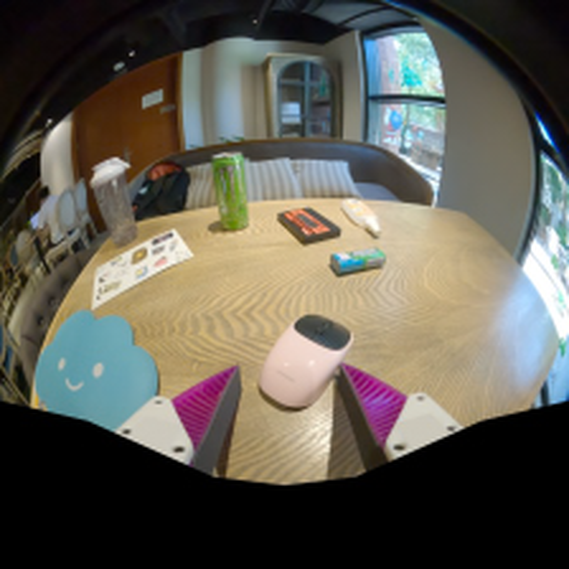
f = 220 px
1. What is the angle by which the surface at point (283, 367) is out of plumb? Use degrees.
56 deg.
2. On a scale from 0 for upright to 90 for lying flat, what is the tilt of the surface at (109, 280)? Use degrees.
90 deg.
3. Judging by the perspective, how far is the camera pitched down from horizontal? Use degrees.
41 deg.
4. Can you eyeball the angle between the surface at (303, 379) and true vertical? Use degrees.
48 deg.
